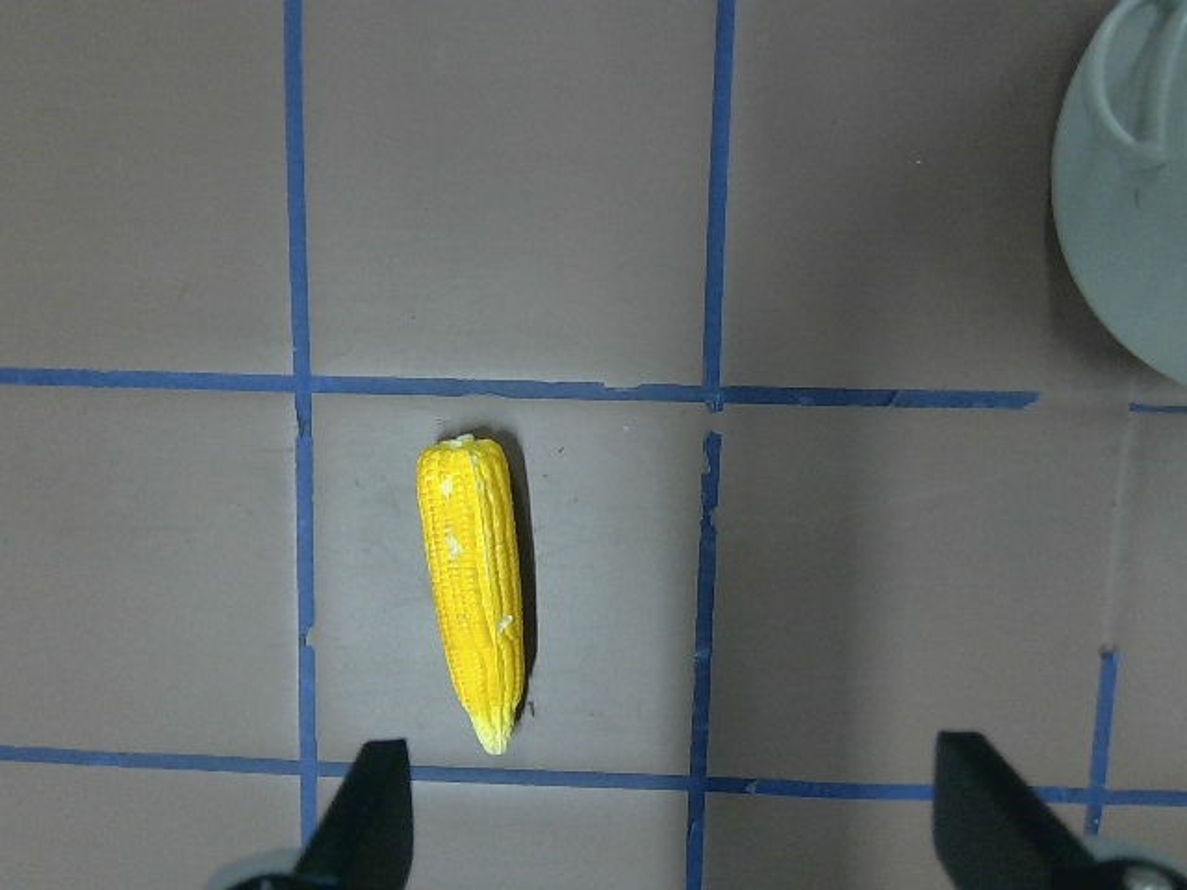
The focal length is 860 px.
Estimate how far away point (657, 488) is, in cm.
48.4
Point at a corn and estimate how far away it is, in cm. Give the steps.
Position in the image: (475, 586)
Opposite edges: (457, 437), (499, 753)
Apparent span = sqrt((499 - 457)^2 + (753 - 437)^2) = 319 px
Physical span ≈ 17.9 cm
Depth = focal length * physical span / apparent span = 860 * 17.9 / 319 = 48.3 cm
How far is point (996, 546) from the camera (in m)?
0.482
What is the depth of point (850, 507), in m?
0.482
